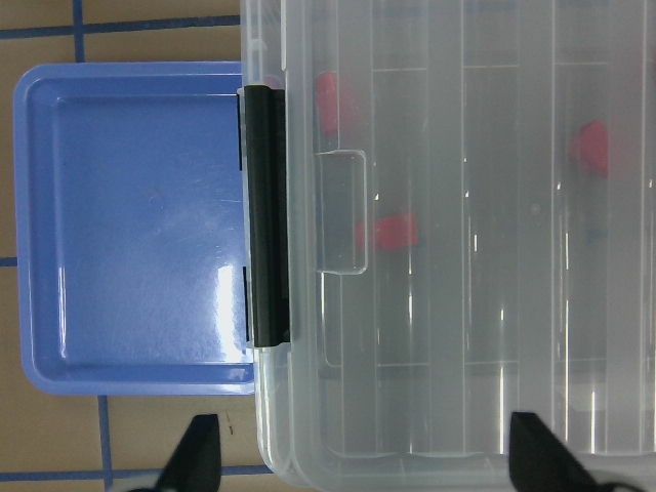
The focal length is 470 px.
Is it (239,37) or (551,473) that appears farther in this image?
(239,37)

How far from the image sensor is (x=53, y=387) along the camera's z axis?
48.5 centimetres

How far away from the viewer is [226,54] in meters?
0.490

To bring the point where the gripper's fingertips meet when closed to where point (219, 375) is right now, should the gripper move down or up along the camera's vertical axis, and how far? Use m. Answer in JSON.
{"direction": "down", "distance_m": 0.077}

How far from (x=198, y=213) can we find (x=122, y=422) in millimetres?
239

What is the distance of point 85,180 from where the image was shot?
0.496 metres

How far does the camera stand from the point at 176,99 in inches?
19.29

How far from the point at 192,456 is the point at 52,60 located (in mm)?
519

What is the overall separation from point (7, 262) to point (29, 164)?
112 millimetres

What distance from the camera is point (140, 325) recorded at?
0.502m

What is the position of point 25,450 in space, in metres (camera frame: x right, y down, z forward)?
(-0.334, 0.223, 0.512)

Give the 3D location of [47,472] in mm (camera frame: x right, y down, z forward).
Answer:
(-310, 247, 513)

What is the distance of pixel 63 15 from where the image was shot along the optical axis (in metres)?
0.493

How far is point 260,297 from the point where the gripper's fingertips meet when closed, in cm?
17.5

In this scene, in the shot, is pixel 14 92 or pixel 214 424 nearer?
pixel 214 424

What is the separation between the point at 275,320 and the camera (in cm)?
32.5

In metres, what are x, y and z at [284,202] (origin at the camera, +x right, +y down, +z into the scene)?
(-0.033, -0.030, 0.326)

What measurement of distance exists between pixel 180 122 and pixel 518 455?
17.80 inches

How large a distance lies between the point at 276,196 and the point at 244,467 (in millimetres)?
332

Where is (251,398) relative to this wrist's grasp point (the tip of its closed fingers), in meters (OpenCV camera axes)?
(-0.097, 0.103, 0.341)

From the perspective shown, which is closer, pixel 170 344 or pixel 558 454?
pixel 558 454

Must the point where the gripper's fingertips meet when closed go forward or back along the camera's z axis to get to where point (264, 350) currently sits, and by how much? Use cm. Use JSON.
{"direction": "forward", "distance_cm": 16.5}

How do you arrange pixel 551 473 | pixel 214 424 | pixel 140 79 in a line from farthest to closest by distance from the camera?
1. pixel 140 79
2. pixel 214 424
3. pixel 551 473

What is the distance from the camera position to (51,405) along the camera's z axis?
50.8cm

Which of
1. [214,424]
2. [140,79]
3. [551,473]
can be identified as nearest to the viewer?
[551,473]

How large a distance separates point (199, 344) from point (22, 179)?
24.4 centimetres

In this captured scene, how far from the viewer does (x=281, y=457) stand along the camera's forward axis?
1.090ft
